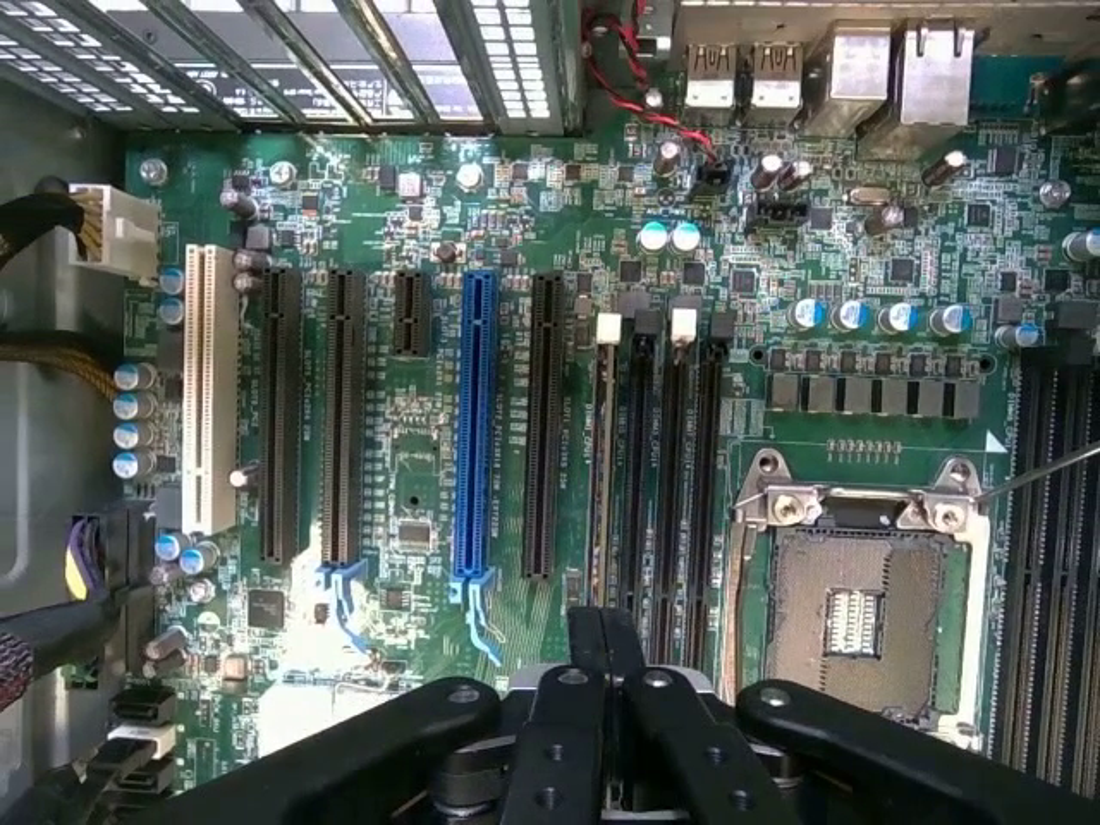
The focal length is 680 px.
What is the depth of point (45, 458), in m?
0.195
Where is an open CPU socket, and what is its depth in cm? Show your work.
Location: (861, 593)
Endpoints: (736, 587), (984, 604)
Span in the image = sqrt((984 - 736)^2 + (604 - 587)^2) = 249 px
Actual span: about 7.4 cm
Depth = focal length * actual span / span in the image = 680 * 7.4 / 249 = 20.2 cm
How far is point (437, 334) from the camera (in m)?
0.208
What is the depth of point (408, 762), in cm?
8.8
